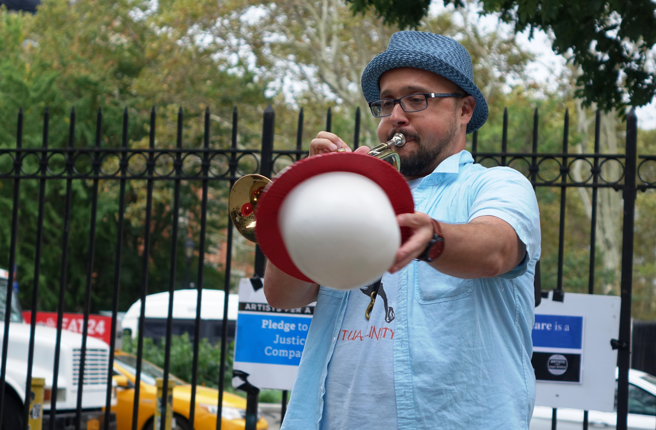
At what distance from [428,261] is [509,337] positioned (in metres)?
0.47

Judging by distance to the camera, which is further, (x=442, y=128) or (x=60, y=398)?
(x=60, y=398)

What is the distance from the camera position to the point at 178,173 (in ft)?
13.1

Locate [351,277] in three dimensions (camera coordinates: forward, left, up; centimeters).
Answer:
(108, -4, -10)

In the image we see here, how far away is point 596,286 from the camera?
48.1 feet

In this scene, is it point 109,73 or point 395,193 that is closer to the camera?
point 395,193

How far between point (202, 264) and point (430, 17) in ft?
39.0

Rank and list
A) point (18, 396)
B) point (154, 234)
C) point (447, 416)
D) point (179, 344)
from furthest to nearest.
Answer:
point (154, 234) → point (179, 344) → point (18, 396) → point (447, 416)

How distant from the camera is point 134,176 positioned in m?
3.96

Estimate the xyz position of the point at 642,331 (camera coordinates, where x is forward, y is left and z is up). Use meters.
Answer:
(14.49, -7.02, -2.60)

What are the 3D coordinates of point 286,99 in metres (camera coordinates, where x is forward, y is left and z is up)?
(16.06, 1.02, 2.84)

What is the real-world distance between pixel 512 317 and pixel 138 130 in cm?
1732

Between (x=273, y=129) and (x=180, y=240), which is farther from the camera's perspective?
(x=180, y=240)

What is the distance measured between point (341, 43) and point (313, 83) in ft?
3.89

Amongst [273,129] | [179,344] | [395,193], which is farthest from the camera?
[179,344]

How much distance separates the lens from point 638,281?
1035 inches

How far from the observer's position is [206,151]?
394 cm

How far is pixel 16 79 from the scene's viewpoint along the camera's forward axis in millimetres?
16485

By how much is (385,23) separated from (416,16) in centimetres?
25

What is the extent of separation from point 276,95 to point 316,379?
1475 centimetres

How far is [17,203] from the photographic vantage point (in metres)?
4.26

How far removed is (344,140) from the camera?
14.9m

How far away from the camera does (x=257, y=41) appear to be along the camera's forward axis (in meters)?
14.6
